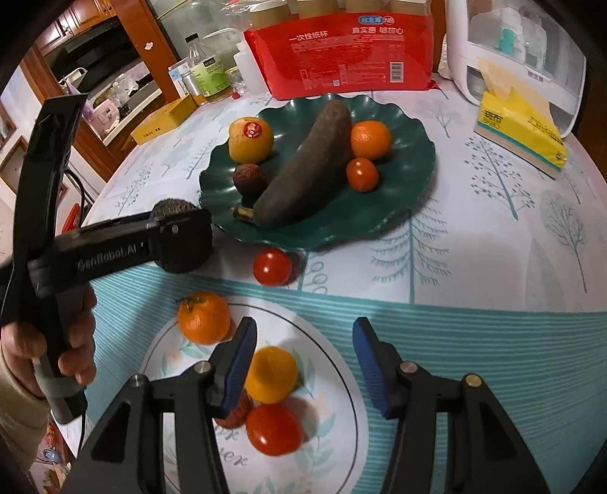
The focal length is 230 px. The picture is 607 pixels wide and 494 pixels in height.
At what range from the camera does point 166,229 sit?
0.130m

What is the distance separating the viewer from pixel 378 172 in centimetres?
19.3

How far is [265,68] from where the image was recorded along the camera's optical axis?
27.1 centimetres

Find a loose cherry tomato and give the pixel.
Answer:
(272,266)

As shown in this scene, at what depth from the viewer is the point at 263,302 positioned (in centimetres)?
17.0

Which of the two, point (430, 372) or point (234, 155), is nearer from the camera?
point (430, 372)

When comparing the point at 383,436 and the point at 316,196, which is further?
the point at 316,196

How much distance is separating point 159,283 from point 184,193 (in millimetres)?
125

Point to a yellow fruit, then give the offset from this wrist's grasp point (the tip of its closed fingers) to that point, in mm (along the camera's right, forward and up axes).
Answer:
[270, 374], offset (-20, -9, -28)

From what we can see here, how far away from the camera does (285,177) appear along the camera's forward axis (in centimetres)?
16.8

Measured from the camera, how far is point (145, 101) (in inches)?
38.01

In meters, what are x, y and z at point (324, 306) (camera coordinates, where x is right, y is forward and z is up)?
(0.014, 0.158, -0.031)

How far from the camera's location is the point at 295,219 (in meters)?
0.181

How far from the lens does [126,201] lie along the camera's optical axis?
316 millimetres

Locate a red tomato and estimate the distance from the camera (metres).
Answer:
(274,429), 0.104 metres

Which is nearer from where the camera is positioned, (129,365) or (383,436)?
(383,436)

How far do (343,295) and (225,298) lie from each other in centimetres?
9.3

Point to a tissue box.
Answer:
(520, 129)

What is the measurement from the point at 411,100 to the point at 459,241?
256 millimetres

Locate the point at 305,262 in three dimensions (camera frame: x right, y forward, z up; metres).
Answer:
(0.001, 0.177, 0.000)

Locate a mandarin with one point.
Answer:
(204,317)

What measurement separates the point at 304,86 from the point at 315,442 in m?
0.438

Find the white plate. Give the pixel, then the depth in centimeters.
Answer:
(334, 365), 13.8 centimeters
